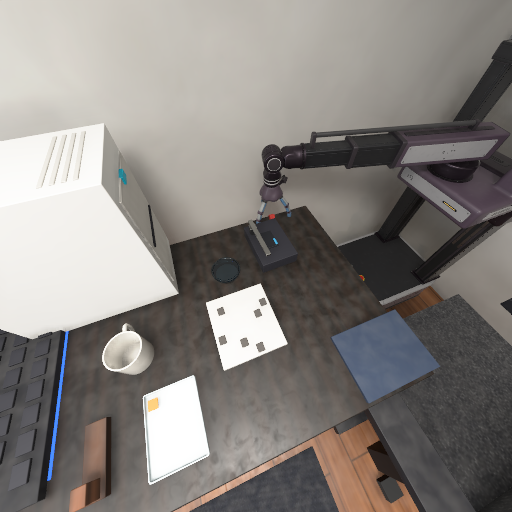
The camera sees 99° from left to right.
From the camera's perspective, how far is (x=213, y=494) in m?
1.010

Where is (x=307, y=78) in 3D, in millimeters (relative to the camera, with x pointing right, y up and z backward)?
(176, 608, -746)

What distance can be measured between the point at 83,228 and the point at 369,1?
1003 millimetres

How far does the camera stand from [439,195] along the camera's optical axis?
0.831 meters

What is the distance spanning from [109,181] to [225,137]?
1.616ft

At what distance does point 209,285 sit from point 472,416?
0.929m

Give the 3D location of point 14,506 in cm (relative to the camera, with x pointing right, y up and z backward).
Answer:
(-51.1, -53.0, -46.1)

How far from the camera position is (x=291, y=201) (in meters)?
1.187

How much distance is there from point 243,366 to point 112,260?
45.4cm

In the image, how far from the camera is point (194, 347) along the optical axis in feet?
2.180

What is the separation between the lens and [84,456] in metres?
0.507

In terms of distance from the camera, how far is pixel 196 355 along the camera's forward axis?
0.651 m

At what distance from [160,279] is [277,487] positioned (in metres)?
1.133

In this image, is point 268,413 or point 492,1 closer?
point 268,413

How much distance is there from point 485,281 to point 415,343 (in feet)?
3.475

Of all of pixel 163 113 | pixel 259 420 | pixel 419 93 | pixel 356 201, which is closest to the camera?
pixel 259 420

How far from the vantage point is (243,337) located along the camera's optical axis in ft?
2.188

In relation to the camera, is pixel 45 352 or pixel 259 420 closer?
pixel 259 420

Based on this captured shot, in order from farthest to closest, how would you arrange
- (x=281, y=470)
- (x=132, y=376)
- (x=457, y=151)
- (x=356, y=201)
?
(x=356, y=201)
(x=281, y=470)
(x=457, y=151)
(x=132, y=376)

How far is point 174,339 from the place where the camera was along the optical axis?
67.9 centimetres

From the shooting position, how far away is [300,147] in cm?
71.1

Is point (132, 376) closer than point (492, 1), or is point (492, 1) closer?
point (132, 376)

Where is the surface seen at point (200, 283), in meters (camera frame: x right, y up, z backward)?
(-0.202, -0.100, -0.792)
